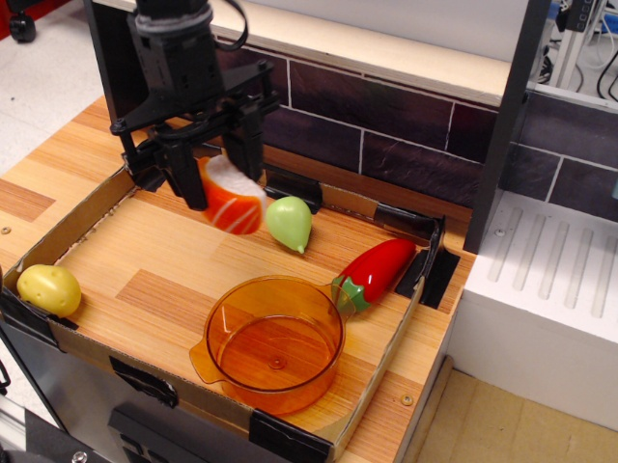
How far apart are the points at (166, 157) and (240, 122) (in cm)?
4.8
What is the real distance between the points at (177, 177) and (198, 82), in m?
0.054
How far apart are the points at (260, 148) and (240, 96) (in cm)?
3.2
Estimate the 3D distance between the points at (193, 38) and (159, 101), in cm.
4.5
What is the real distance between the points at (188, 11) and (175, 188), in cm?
11.2
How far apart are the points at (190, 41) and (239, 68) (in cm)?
5.2
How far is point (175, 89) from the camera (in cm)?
31.1
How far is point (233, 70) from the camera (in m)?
0.350
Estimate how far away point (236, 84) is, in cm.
33.4
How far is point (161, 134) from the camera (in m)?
0.322
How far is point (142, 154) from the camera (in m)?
0.322
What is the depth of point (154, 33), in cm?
28.9
